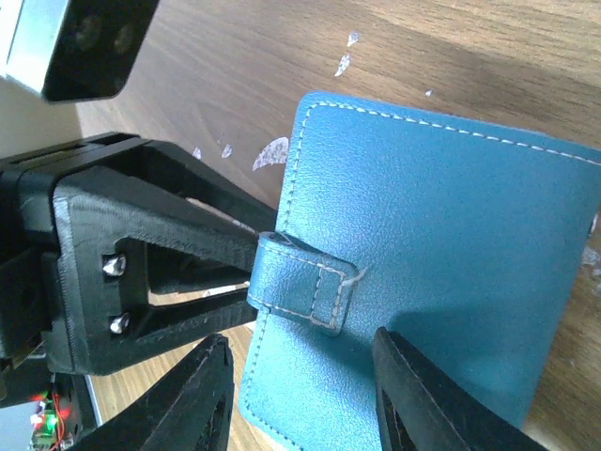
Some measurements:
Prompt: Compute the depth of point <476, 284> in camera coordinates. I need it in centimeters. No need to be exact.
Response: I'd say 8 centimeters.

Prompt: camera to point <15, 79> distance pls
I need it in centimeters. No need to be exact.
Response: Approximately 9 centimeters.

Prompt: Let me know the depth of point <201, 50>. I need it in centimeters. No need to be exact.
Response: Its depth is about 24 centimeters.

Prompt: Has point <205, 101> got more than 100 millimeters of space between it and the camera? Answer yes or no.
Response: Yes

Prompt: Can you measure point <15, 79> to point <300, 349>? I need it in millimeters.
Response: Somewhere around 104 millimeters.

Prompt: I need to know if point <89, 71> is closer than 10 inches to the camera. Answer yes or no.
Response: Yes

